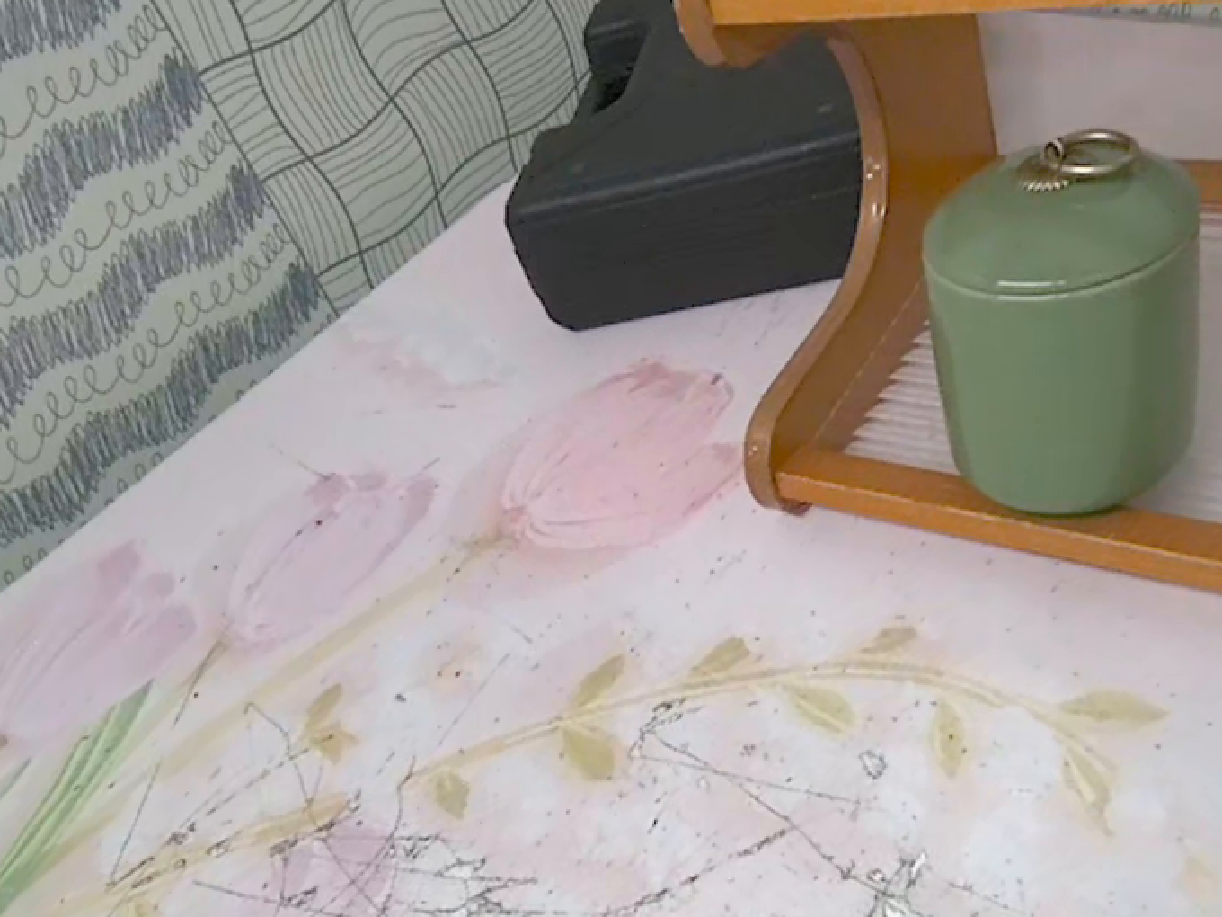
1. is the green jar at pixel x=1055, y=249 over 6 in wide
nope
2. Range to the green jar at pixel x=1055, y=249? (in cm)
31.5 cm
